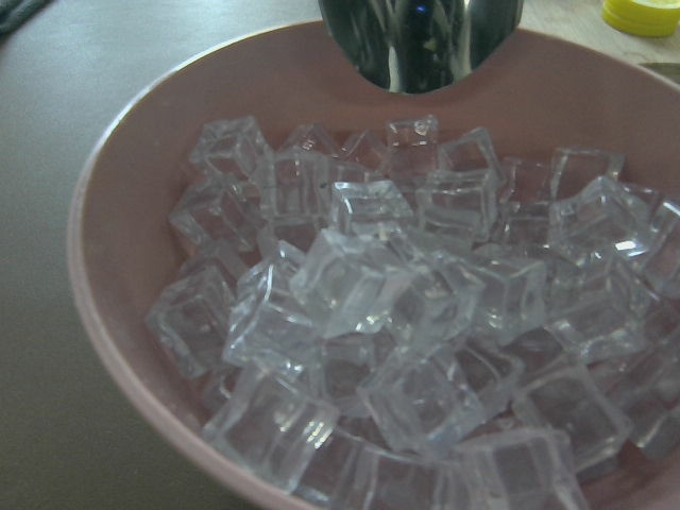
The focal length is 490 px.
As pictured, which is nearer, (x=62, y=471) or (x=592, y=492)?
(x=592, y=492)

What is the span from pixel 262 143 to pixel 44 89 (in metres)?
0.223

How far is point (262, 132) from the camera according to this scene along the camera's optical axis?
0.705ft

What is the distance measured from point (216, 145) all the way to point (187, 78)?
0.027 meters

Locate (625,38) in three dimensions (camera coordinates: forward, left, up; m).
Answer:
(0.382, -0.221, 0.171)

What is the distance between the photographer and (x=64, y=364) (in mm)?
205

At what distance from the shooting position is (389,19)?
0.613 ft

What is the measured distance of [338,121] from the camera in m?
0.229

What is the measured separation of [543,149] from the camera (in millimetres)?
216

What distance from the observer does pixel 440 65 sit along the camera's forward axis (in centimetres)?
20.0

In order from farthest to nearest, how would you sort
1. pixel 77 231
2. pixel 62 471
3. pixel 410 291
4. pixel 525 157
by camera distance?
pixel 525 157 > pixel 62 471 > pixel 410 291 > pixel 77 231

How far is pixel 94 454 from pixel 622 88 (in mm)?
241

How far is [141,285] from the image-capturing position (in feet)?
0.523

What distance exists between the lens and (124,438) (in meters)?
0.186

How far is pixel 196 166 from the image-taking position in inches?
7.74

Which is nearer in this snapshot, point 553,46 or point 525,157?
point 553,46

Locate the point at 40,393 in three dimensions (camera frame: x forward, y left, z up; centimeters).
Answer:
(19.6, 11.9, -5.4)

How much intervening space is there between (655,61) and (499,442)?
1.179 ft

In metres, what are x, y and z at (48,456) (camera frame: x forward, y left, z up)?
(0.180, 0.107, -0.073)

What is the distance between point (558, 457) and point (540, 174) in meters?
0.130

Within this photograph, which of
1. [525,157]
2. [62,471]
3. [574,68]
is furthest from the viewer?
[525,157]

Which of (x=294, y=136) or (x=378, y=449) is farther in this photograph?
(x=294, y=136)
